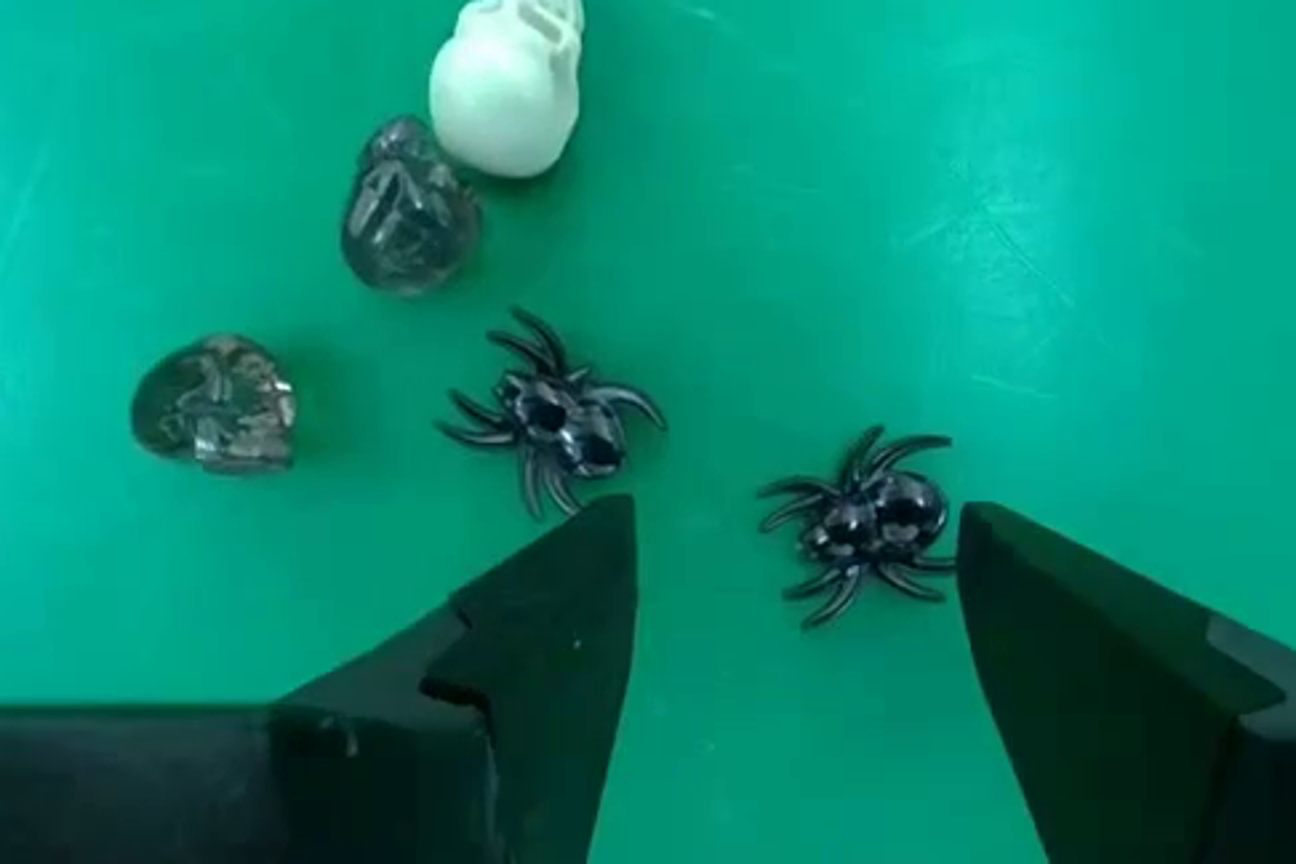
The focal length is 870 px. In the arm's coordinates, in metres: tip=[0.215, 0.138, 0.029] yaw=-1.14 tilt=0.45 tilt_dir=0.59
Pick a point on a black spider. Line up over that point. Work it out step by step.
Black spider: at (868, 524)
Spot straight below the gripper: (809, 526)
Offset right in the picture ≈ 0.008 m
Offset up in the picture ≈ 0.000 m
Picture right, in the arm's axes = (cos(yaw), sin(yaw)) = (cos(-1.14), sin(-1.14)) = (0.418, -0.909)
Picture up, in the arm's axes = (-sin(yaw), cos(yaw)) = (0.909, 0.418)
Move = offset right · picture right + offset up · picture up = 0.008 · (0.418, -0.909) + 0.000 · (0.909, 0.418) = (0.003, -0.007) m
Goal = tip + move = (0.215, 0.138) + (0.003, -0.007) = (0.218, 0.131) m
Length of the move = √(0.003² + (-0.007)²) = 0.008 m
Lined up before moving (within 0.02 m)? 0.008 < 0.02, so yes
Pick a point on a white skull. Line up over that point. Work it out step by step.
White skull: at (516, 78)
Spot straight below the gripper: (809, 526)
Offset right in the picture ≈ -0.037 m
Offset up in the picture ≈ 0.058 m
Picture right, in the arm's axes = (cos(yaw), sin(yaw)) = (cos(-1.14), sin(-1.14)) = (0.418, -0.909)
Picture up, in the arm's axes = (-sin(yaw), cos(yaw)) = (0.909, 0.418)
Move = offset right · picture right + offset up · picture up = -0.037 · (0.418, -0.909) + 0.058 · (0.909, 0.418) = (0.037, 0.058) m
Goal = tip + move = (0.215, 0.138) + (0.037, 0.058) = (0.252, 0.196) m
Length of the move = √(0.037² + 0.058²) = 0.069 m
Lined up before moving (within 0.02 m)? 0.069 ≥ 0.02, so no
